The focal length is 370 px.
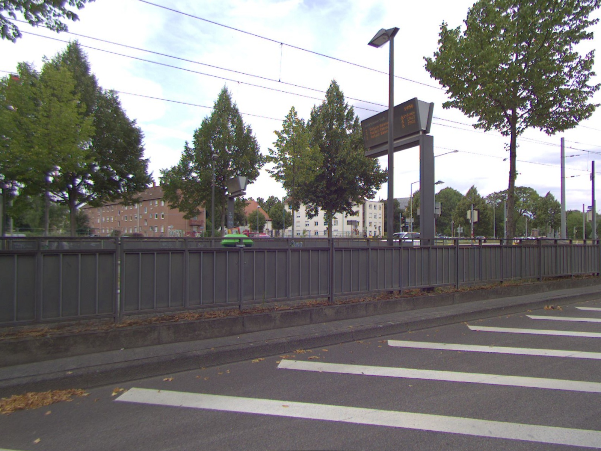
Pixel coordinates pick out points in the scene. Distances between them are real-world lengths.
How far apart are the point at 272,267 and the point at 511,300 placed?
4.67 meters

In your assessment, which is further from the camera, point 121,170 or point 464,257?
point 121,170

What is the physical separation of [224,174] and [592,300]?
90.5 feet

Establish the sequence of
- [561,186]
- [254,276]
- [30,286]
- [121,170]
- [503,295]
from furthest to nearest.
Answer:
[561,186], [121,170], [503,295], [254,276], [30,286]

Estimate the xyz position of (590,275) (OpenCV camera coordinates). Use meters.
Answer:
(7.49, 1.24, 9.19)

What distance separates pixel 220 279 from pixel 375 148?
4.63 m

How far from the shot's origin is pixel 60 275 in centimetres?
402

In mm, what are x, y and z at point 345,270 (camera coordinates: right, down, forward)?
(710, 682, 5760)

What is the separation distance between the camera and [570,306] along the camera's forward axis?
22.3ft

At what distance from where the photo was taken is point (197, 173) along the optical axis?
2859cm

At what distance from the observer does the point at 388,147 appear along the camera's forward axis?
6.29 m

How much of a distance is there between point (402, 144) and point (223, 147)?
21.1 meters

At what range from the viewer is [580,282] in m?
8.89

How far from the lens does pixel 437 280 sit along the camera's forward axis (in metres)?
6.68

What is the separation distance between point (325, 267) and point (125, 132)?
22532mm

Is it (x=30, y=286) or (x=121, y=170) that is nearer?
(x=30, y=286)

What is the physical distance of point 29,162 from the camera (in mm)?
13751

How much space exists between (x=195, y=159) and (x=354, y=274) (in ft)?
79.1

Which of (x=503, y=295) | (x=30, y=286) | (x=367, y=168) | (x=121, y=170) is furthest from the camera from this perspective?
(x=367, y=168)

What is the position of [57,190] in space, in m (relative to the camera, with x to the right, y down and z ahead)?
(-15.17, -2.09, 23.95)

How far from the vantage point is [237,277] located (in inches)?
193

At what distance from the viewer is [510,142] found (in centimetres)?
853
